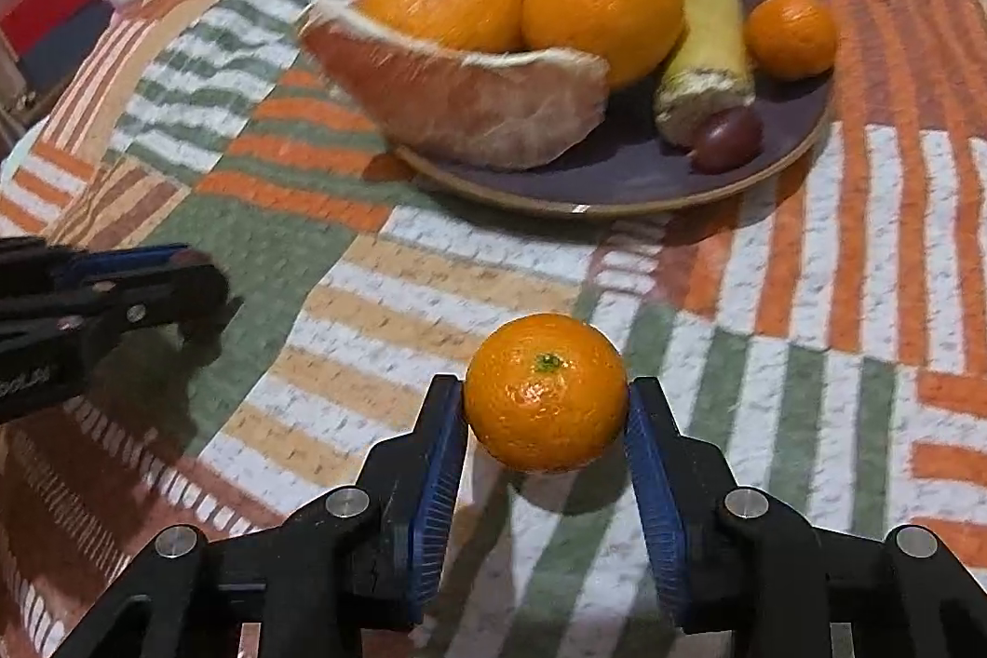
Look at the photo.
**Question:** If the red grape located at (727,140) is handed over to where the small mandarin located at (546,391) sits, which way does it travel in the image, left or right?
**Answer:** Left

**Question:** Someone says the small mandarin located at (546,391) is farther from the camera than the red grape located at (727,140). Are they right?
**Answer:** No

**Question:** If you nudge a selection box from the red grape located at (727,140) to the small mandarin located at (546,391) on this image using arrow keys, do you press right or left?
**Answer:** Left

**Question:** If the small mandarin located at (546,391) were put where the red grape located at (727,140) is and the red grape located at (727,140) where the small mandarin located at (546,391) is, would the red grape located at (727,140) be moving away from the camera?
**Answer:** No

